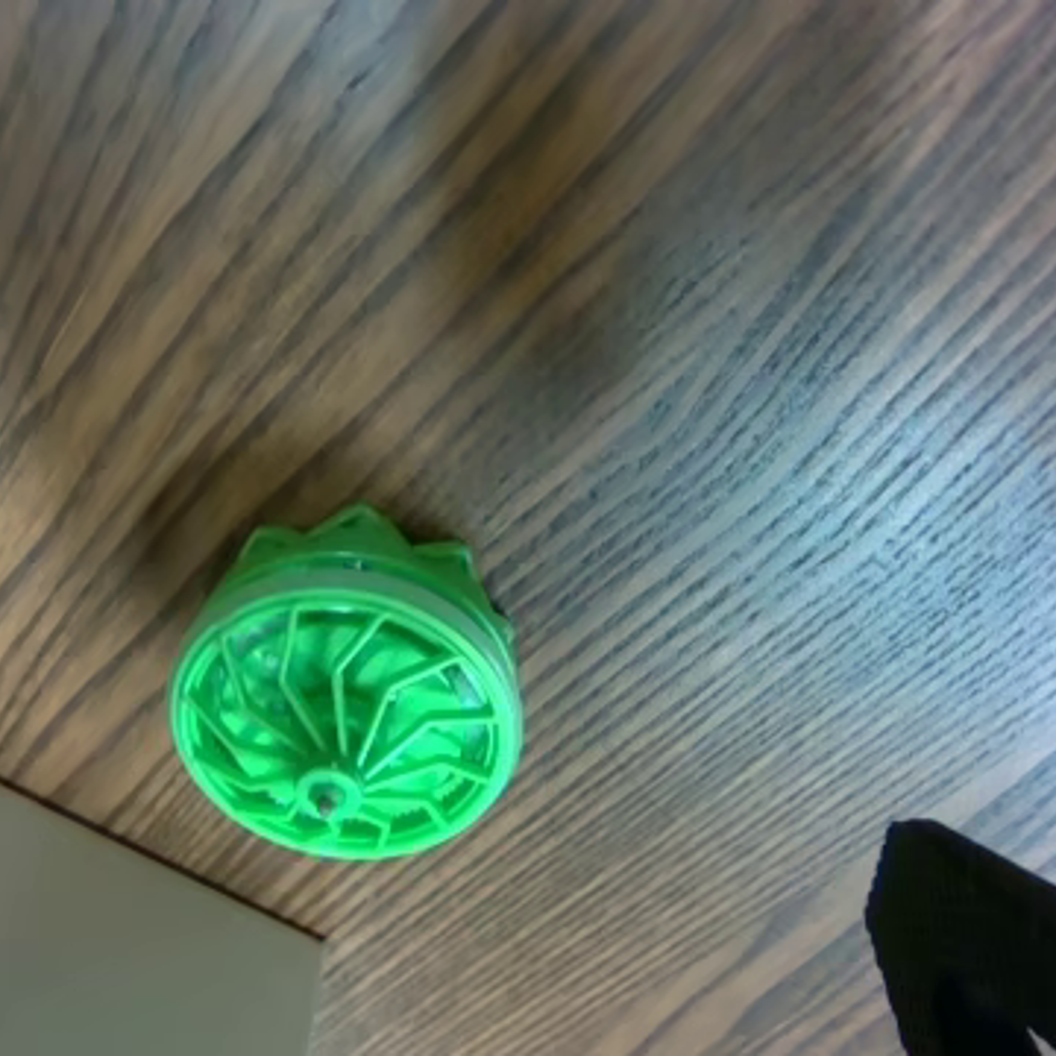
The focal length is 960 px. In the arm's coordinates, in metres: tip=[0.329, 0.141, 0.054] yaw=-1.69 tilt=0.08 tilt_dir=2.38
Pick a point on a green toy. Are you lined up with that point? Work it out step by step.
Green toy: at (344, 679)
Spot straight below the gripper: (419, 650)
Error right in the image ≈ -0.010 m
Error up in the image ≈ -0.006 m
Image right, in the arm's axes = (cos(yaw), sin(yaw)) = (cos(-1.69), sin(-1.69)) = (-0.119, -0.993)
Image up, in the arm's axes = (-sin(yaw), cos(yaw)) = (0.993, -0.119)
Move = error right * image right + error up * image up = -0.010 * (-0.119, -0.993) + (-0.006) * (0.993, -0.119) = (-0.005, 0.011) m
New position = tip + move = (0.329, 0.141) + (-0.005, 0.011) = (0.324, 0.152) m
Length of the move = sqrt((-0.005)^2 + 0.011^2) = 0.012 m
Lined up (within 0.02 m)? 0.012 < 0.02, so yes
